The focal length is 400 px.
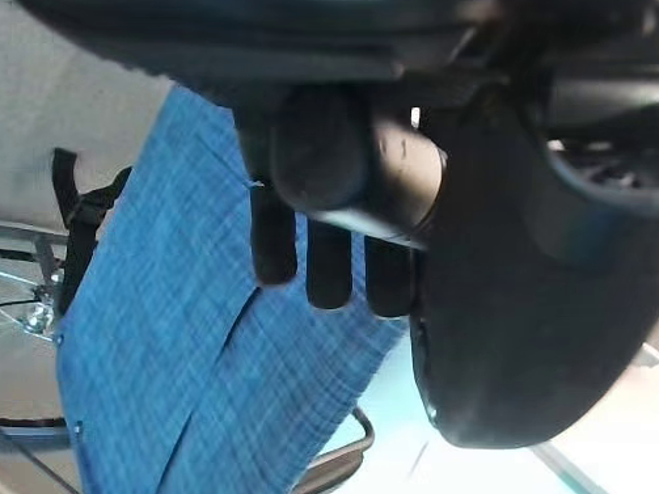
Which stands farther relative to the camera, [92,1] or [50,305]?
[50,305]

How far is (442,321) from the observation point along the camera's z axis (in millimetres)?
70

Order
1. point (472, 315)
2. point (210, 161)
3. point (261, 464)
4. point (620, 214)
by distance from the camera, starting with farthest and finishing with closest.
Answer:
point (210, 161) → point (261, 464) → point (472, 315) → point (620, 214)

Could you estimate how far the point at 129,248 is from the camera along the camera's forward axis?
425 mm

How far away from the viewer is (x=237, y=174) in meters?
0.301

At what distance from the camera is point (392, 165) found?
68 mm

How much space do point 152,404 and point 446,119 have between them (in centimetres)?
35.8

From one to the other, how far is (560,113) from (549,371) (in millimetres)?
36

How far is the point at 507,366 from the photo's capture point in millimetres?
58

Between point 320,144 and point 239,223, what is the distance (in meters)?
0.236

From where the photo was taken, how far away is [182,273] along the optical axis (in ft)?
1.129

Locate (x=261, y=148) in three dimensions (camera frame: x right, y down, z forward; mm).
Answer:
(-16, -24, 99)

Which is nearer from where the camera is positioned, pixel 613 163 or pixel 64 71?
pixel 613 163

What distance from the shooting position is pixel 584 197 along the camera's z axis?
0.042m

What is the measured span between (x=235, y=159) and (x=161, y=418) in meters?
0.217

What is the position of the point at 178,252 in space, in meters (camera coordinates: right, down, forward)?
(-0.127, 0.003, 0.352)

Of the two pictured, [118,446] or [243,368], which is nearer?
[243,368]

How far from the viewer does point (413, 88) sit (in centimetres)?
6.0

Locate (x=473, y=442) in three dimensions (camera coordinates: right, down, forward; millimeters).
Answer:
(27, 36, 73)

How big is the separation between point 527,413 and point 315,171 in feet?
0.175

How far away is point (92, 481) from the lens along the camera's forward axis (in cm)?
39.9

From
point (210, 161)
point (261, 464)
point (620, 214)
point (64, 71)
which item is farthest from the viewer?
point (64, 71)

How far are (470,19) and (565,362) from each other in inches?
1.86
